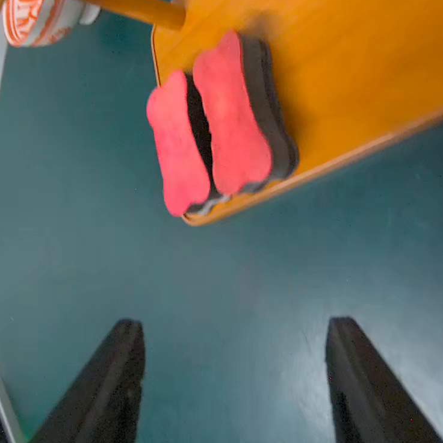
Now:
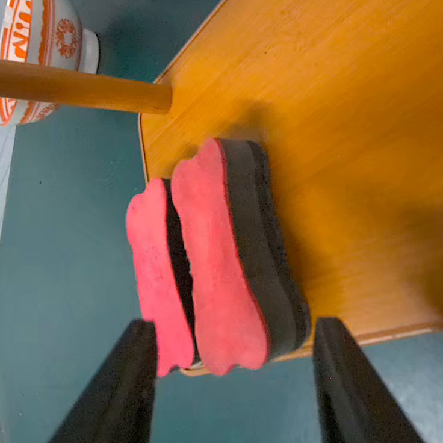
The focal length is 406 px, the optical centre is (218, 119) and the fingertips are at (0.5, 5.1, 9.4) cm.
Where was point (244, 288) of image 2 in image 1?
[256, 129]
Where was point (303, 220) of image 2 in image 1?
[295, 89]
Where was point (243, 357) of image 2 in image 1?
[252, 175]
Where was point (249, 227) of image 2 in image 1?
[257, 93]
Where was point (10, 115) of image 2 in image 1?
[23, 38]
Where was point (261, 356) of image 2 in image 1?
[266, 171]
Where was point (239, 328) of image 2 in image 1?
[250, 158]
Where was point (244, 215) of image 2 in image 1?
[254, 84]
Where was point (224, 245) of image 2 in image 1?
[239, 104]
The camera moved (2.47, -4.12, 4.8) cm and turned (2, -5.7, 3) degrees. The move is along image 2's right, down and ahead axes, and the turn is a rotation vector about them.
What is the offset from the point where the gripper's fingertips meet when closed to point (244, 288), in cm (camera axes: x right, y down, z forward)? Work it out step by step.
Same point in image 1: (256, 129)
Lens distortion: small
Without the rotation = (256, 129) rotated by (-2, 5.7, -3) degrees = (298, 140)
Parallax in y = 140 - 288 = -148 px
Pixels from centre = 140 - 119 = 21 px
Depth = (focal length × move down - pixels from centre × move ahead) / parallax = (406 × (-4.12) - 21 × 4.8) / (-148) = (-1672.72 - 100.8) / (-148) = -1773.52 / (-148) = 12.0 cm
Right of the camera ≈ 0.8 cm
Down from the camera ≈ 4.7 cm
From the fingertips = (right, down, depth) - fingertips = (0.8, 4.7, 12.0) - (0.5, 5.1, 9.4) = (0.3, -0.4, 2.6) cm
If I closed now, would that point be between the fingertips? no
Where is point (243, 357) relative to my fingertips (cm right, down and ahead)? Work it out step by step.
Same point in image 1: (252, 175)
Lens distortion: small
Without the rotation = (252, 175) rotated by (-2, 5.7, -3) degrees = (297, 187)
Parallax in y = 187 - 357 = -170 px
Pixels from centre = 187 - 119 = 68 px
Depth = (focal length × move down - pixels from centre × move ahead) / parallax = (406 × (-4.12) - 68 × 4.8) / (-170) = (-1672.72 - 326.4) / (-170) = -1999.12 / (-170) = 11.8 cm
Right of the camera ≈ 0.7 cm
Down from the camera ≈ 6.5 cm
From the fingertips = (right, down, depth) - fingertips = (0.7, 6.5, 11.8) - (0.5, 5.1, 9.4) = (0.2, 1.4, 2.4) cm
If I closed now, would that point be between the fingertips? no
